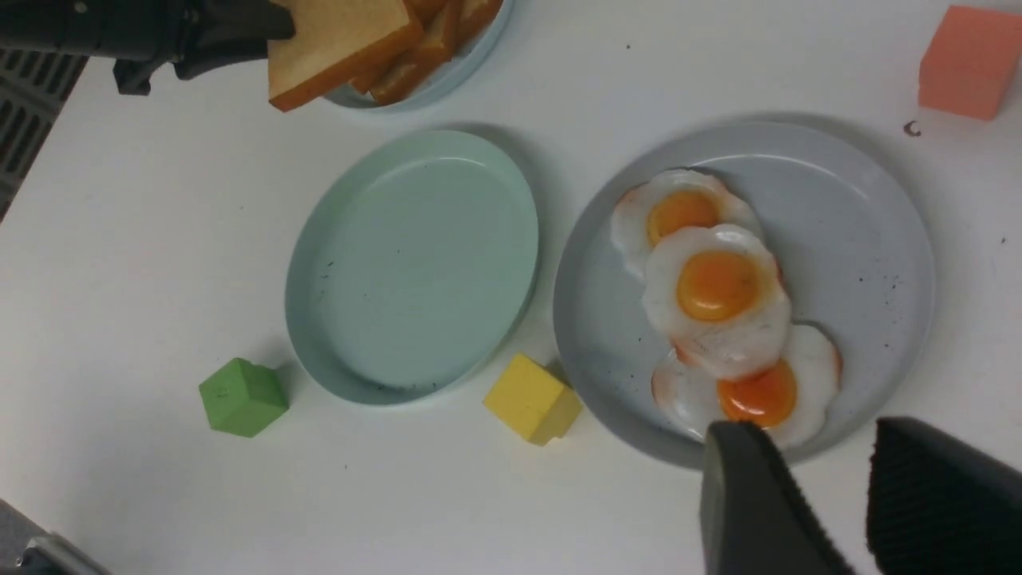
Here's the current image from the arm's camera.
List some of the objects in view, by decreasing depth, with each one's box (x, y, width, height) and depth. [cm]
1. light blue plate: [324, 0, 190, 113], 49.0 cm
2. light green plate: [285, 131, 253, 274], 47.4 cm
3. green cube: [199, 359, 89, 79], 45.5 cm
4. fried egg: [611, 169, 152, 112], 39.9 cm
5. yellow cube: [483, 354, 99, 92], 36.8 cm
6. gray plate: [554, 121, 381, 349], 35.9 cm
7. fried egg: [641, 224, 150, 156], 35.8 cm
8. fried egg: [651, 325, 191, 125], 34.3 cm

